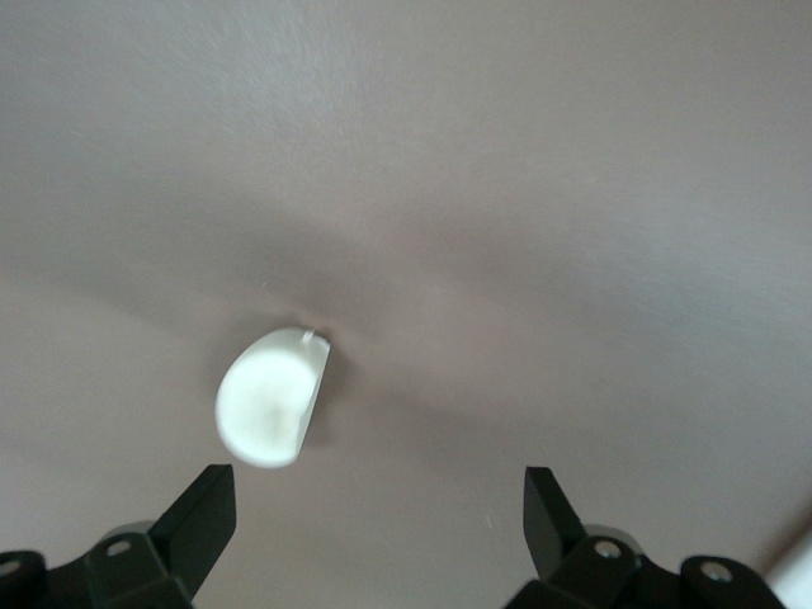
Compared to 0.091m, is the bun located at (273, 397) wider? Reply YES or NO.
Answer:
NO
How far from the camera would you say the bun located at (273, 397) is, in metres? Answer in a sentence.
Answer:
Measured from the camera, the bun located at (273, 397) is 0.224m away.
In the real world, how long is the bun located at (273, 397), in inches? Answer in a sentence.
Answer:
The true length of the bun located at (273, 397), not its pixel size, is 2.6in.
